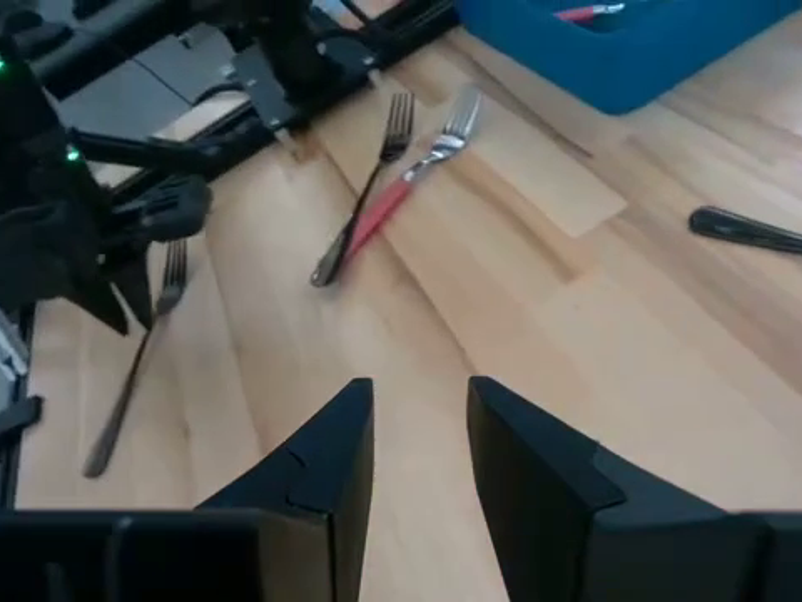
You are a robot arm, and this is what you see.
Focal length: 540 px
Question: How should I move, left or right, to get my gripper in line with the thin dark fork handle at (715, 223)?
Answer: right

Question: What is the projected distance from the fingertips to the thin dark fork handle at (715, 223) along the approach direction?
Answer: 19.7 cm

